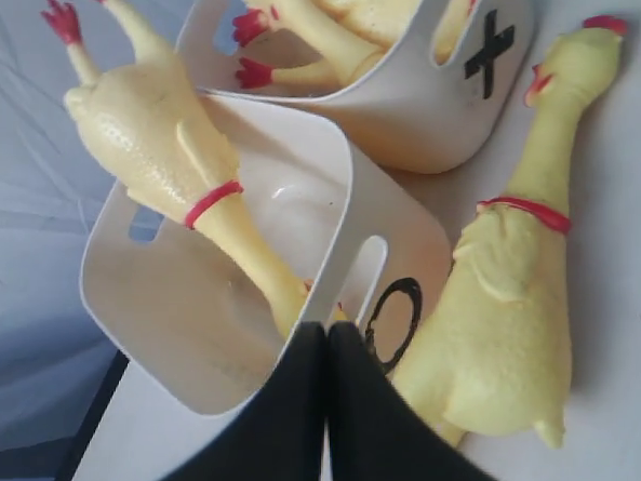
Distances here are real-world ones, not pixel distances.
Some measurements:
<question>Please give distance of the point at (51, 194) from the point at (303, 92). No need to be exact. Tell me briefly.</question>
<answer>It comes to 13 in.</answer>
<question>What's the camera depth reading for the point at (533, 393)? No need to be exact. Tell me briefly.</question>
<answer>11 in.</answer>
<question>Tell me how far into the scene the point at (561, 422) sits, measured from the camera. No need to be exact. Tell me briefly.</question>
<answer>Maybe 11 in.</answer>
<question>Say the depth of the point at (129, 339). No need to be exact. Tell me briefly.</question>
<answer>Close to 14 in.</answer>
<question>The point at (588, 71) — depth? No need to be exact. Tell me briefly.</question>
<answer>13 in.</answer>
<question>Of the two, the point at (230, 159) and the point at (303, 92), which is closest to the camera? Tell me briefly.</question>
<answer>Closer: the point at (230, 159)</answer>
<question>If I'm looking through this camera, how far away is the point at (51, 194)? No need to be exact. Tell me briefly.</question>
<answer>Maybe 24 in.</answer>
